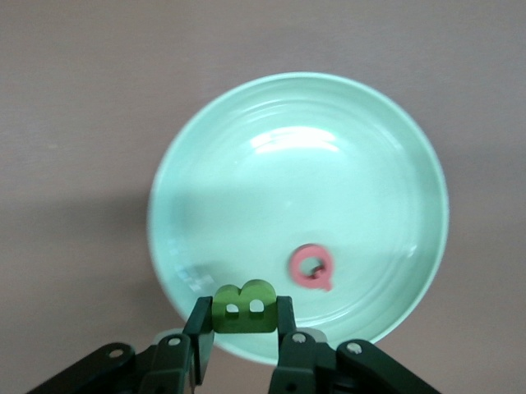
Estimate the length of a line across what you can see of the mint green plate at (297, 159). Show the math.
Physical span ≈ 19.5 cm
Edge pixels: (155, 177), (446, 232)
Span in pixels = sqrt((446 - 155)^2 + (232 - 177)^2) = 296 px
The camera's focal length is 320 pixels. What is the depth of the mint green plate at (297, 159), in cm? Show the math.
Distance from the camera = focal length * physical span / span in pixels = 320 * 19.5 / 296 = 21.1 cm
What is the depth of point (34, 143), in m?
0.218
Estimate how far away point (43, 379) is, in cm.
24.2
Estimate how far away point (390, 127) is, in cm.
21.2
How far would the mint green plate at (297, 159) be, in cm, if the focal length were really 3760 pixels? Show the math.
Distance from the camera = focal length * physical span / span in pixels = 3760 * 19.5 / 296 = 247.7 cm
